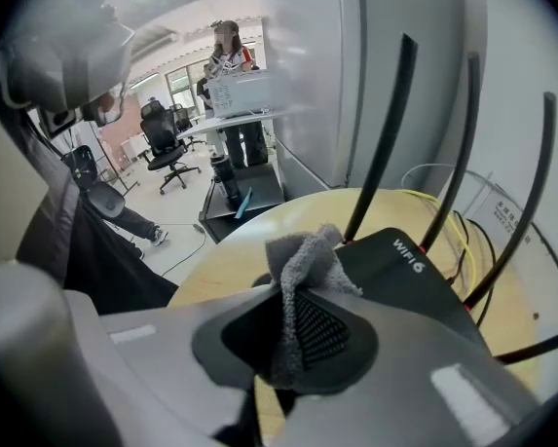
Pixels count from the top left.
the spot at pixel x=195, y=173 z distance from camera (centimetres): 207.2
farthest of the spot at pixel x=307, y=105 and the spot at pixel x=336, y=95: spot at pixel x=307, y=105
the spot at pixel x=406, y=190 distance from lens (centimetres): 23.0
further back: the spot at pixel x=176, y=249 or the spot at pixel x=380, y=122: spot at pixel x=176, y=249
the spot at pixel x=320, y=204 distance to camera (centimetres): 24.4
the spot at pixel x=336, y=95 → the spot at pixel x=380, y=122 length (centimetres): 12.7
